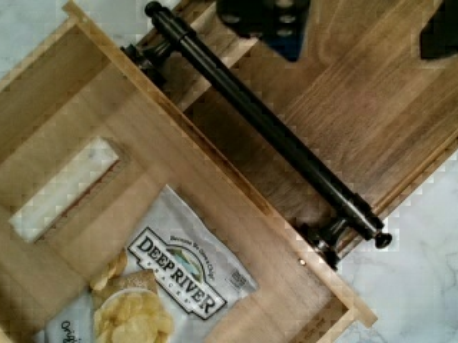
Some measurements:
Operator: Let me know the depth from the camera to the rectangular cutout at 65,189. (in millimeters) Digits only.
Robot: 407
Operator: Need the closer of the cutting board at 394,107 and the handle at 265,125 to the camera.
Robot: handle
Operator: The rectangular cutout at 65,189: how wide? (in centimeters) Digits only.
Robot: 3.0
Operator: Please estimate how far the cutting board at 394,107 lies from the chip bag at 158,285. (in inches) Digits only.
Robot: 11.2
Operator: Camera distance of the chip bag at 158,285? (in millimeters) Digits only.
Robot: 393
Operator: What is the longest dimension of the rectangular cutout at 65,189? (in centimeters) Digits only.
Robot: 11.5
